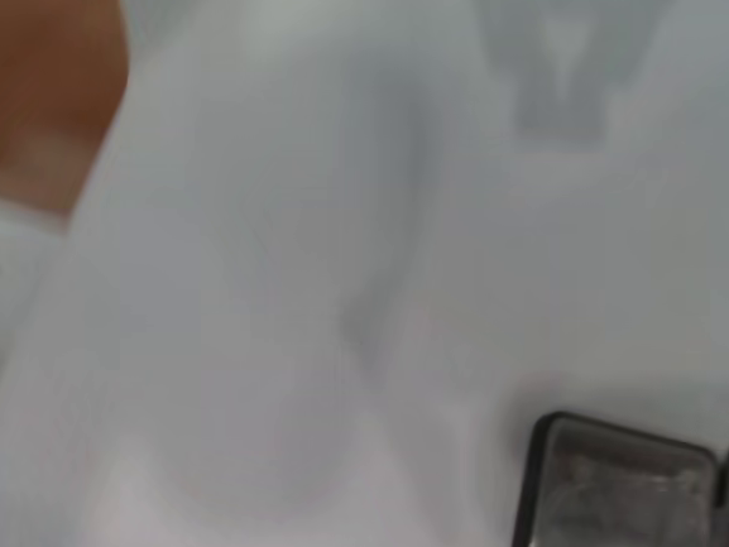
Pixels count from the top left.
Distance of the point at x=554, y=161 from the lens (mm)? A rough figure will do.

338

Distance of the point at x=481, y=113 from the lens (mm)? A rough figure will do.

338

Distance of the point at x=295, y=336 from the lens (mm)? A rough figure will do.

298

Distance of the point at x=215, y=455 from the lens (mm)? A rough figure will do.

283

Distance of the point at x=235, y=432 from the lens (mm)? A rough figure will do.

286

Distance of the point at x=469, y=249 from the lens (mm)? A rough figure will do.

319

Guess how far the point at x=368, y=351 is from the lens. In mm, please. A rough figure will do.

302

